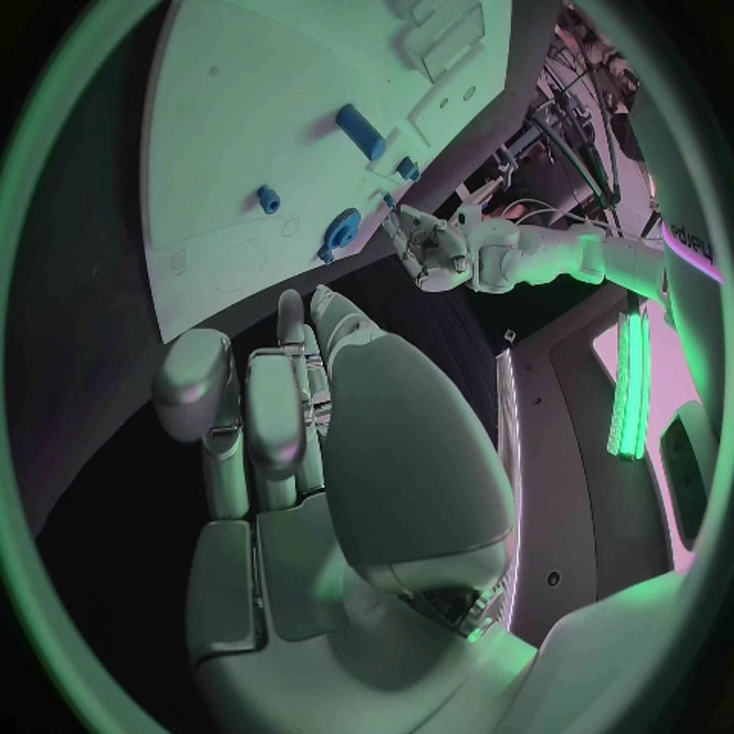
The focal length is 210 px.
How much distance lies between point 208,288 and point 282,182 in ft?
0.34

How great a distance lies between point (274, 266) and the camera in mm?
231

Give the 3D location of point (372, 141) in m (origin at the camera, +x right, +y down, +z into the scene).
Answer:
(0.007, -0.117, 0.103)

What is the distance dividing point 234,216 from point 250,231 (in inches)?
1.07

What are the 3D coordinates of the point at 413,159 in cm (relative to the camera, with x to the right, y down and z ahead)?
(7.4, -23.3, 23.0)

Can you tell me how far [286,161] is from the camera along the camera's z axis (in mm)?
119

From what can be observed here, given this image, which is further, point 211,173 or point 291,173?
point 291,173

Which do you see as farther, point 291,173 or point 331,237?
point 331,237

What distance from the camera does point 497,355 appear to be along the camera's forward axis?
9.499 ft

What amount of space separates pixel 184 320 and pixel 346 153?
0.661 ft

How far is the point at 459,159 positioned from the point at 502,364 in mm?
3057

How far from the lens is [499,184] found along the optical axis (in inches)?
43.64

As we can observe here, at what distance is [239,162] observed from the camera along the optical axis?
0.09 m

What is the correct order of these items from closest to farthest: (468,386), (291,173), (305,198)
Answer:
(291,173)
(305,198)
(468,386)

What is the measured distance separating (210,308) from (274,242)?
90 millimetres

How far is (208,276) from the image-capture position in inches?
5.84

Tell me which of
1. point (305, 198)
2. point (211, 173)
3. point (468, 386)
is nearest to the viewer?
point (211, 173)

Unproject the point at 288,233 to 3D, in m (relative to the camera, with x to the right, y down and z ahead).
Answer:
(-0.079, -0.115, 0.198)

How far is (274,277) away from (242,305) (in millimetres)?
53

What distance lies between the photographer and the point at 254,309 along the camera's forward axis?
28.8 cm

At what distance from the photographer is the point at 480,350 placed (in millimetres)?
2337

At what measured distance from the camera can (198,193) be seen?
84 millimetres

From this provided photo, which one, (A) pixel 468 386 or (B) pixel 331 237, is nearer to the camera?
(B) pixel 331 237
